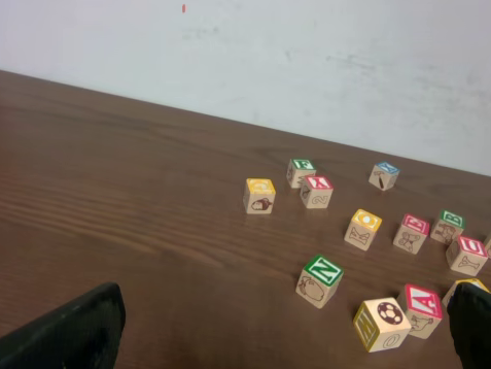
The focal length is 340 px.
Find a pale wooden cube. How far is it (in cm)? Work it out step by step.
Location: (382, 327)
Edge pixels: (369, 300), (393, 348)
Span in pixels = sqrt((393 - 369)^2 + (348 - 300)^2) = 54 px
Actual span ≈ 4.3 cm
Depth = focal length * actual span / span in pixels = 340 * 4.3 / 54 = 27.1 cm
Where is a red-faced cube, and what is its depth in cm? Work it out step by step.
Location: (464, 254)
Edge pixels: (461, 272), (471, 239)
Span in pixels = sqrt((471 - 461)^2 + (272 - 239)^2) = 34 px
Actual span ≈ 4.0 cm
Depth = focal length * actual span / span in pixels = 340 * 4.0 / 34 = 40.0 cm
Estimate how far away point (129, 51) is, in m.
0.565
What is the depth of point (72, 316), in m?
0.077
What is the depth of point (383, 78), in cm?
56.2
